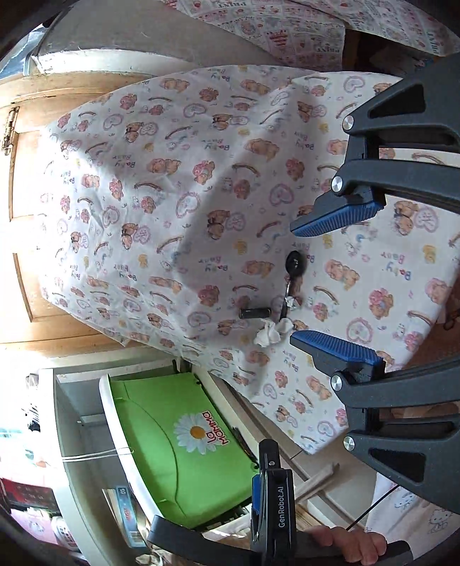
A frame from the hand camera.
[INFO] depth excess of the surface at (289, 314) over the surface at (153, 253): 64 mm
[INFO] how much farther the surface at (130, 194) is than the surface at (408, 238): 79 mm
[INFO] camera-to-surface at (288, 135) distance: 229 mm
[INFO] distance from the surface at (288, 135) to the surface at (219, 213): 140 mm
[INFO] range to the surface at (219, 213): 241 mm
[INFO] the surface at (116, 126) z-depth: 226 mm
